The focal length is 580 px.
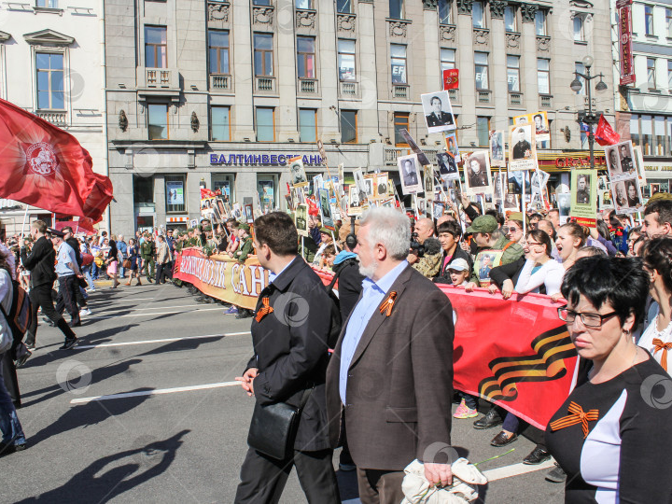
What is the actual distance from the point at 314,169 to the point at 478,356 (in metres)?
28.3

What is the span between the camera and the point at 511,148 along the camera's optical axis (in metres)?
10.4

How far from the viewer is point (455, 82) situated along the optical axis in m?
32.7

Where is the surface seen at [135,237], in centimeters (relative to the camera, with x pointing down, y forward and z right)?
(-70, 2827, -970)

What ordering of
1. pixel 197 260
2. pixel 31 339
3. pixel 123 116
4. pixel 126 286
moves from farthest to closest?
1. pixel 123 116
2. pixel 126 286
3. pixel 197 260
4. pixel 31 339

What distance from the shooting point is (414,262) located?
20.2 feet

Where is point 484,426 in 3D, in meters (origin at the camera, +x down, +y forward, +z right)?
(1.65, 5.50, 1.42)

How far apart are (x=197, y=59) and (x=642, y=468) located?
105ft

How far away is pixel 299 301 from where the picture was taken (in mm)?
3193

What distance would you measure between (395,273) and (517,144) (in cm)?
832

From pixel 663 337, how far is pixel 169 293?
672 inches

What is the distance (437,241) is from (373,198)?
9137 mm

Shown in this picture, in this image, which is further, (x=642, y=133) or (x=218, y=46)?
(x=642, y=133)

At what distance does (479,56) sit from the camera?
3721 centimetres

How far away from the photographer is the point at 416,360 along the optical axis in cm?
262

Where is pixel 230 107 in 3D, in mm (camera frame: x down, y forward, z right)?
(-7898, 31869, -5798)

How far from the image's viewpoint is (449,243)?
663cm

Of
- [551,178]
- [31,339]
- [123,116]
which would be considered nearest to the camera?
[31,339]

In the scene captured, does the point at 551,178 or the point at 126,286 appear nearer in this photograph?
the point at 126,286

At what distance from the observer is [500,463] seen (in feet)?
15.3

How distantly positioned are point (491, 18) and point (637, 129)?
13897 millimetres

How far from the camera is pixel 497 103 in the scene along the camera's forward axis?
37.3 metres

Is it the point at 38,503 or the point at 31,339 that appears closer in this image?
the point at 38,503
